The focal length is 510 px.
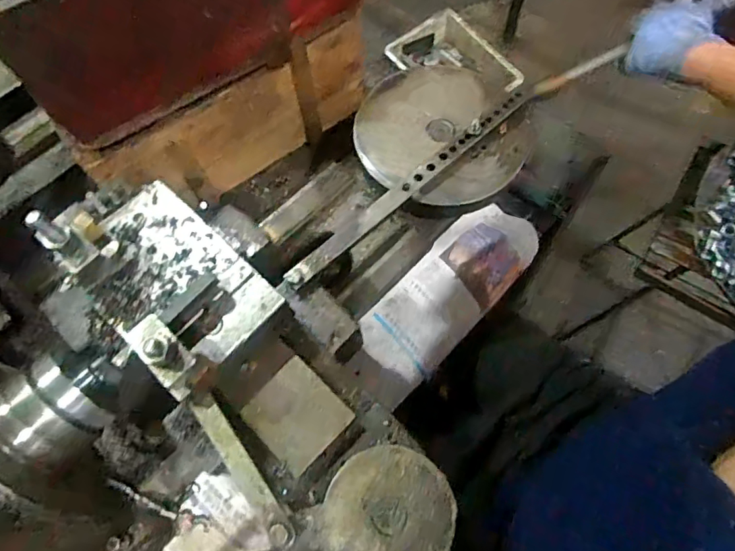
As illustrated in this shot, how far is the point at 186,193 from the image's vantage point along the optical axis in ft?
2.132

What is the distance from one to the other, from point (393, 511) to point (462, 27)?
66.9cm

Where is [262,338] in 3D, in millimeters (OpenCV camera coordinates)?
(-93, 56, 452)

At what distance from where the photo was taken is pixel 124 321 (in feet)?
1.401

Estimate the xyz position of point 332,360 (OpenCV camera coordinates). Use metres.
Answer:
(-0.031, 0.077, 0.458)

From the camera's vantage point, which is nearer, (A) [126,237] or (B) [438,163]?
(A) [126,237]

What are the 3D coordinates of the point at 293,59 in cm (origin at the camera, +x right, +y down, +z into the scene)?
(-8.5, -25.0, 59.1)

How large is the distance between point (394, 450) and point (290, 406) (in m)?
0.097

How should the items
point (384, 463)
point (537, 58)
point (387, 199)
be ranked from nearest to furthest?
point (384, 463) → point (387, 199) → point (537, 58)

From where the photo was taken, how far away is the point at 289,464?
1.354ft

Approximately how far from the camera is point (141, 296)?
0.436m

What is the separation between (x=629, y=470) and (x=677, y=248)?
373 millimetres

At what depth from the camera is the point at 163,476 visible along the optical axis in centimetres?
44.4

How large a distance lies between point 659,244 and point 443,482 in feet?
1.759

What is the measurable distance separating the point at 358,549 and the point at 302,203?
34.1 cm

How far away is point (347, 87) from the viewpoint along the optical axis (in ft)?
2.262

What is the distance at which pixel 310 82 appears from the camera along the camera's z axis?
635 mm

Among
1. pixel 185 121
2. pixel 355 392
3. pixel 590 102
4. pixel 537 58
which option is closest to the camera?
pixel 355 392

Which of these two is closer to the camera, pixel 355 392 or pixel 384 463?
pixel 384 463

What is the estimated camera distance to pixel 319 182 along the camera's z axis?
56.2 centimetres

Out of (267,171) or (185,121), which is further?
(267,171)

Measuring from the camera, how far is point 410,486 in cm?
39.2

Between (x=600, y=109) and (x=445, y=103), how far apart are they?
113.7cm
